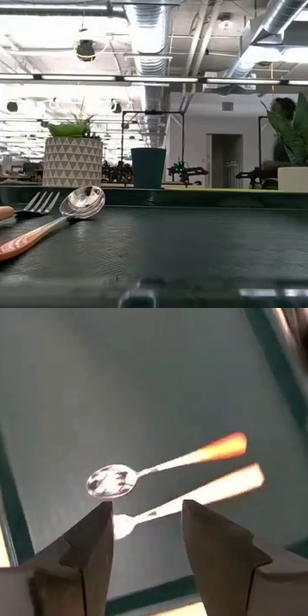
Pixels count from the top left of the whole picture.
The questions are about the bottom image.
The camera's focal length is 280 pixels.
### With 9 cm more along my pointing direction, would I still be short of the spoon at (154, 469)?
yes

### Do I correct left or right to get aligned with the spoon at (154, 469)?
right

